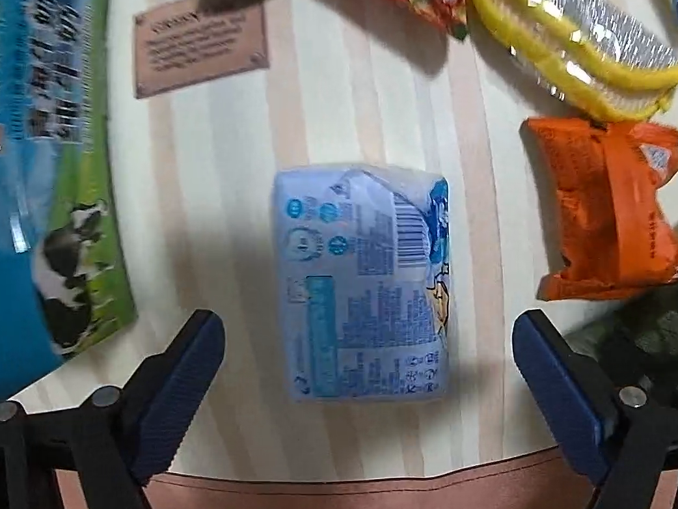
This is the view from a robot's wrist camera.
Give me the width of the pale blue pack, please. I'd estimate 68mm.
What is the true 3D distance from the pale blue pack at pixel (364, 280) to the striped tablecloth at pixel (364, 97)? Roughly 74mm.
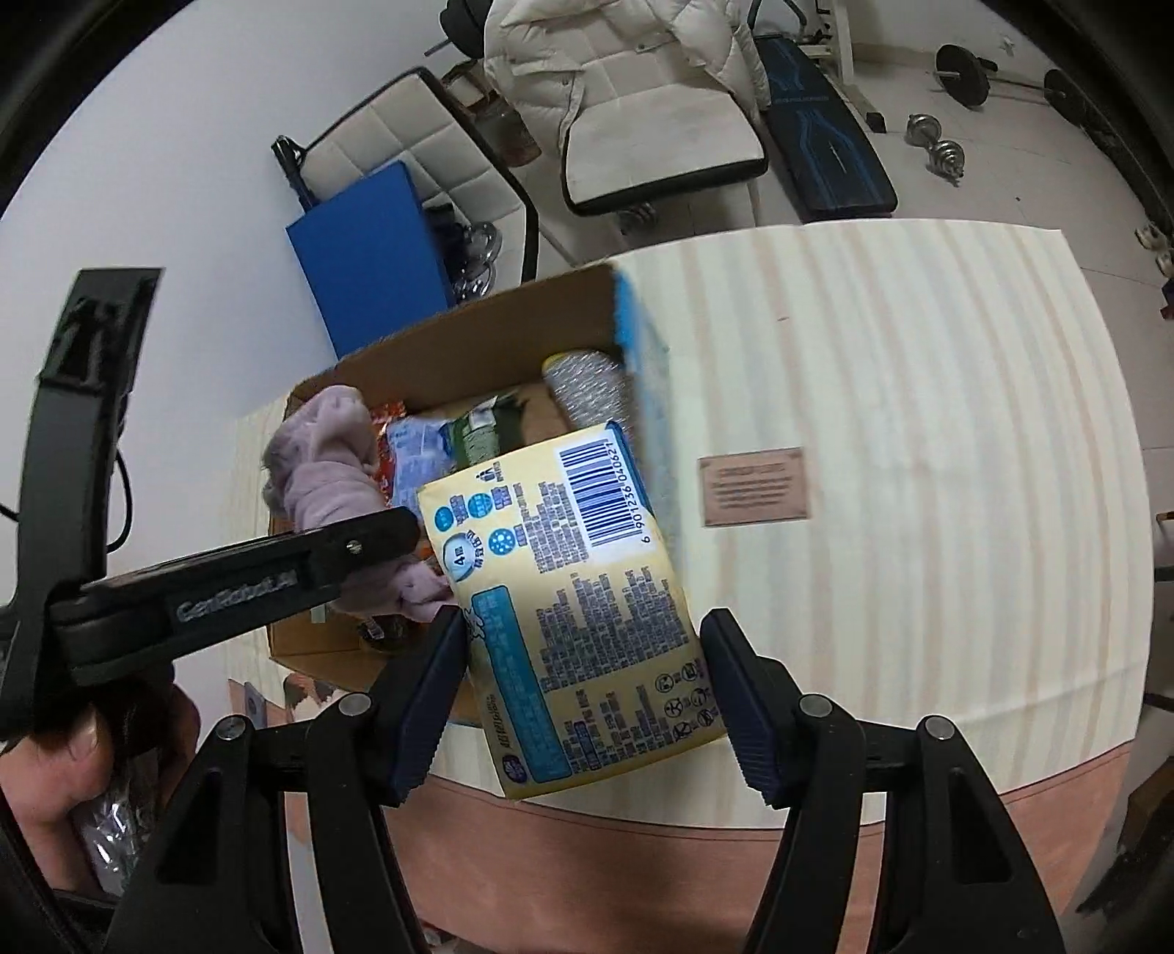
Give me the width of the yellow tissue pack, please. I'd estimate 54mm.
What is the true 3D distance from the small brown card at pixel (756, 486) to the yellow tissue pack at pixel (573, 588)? Roughly 213mm.
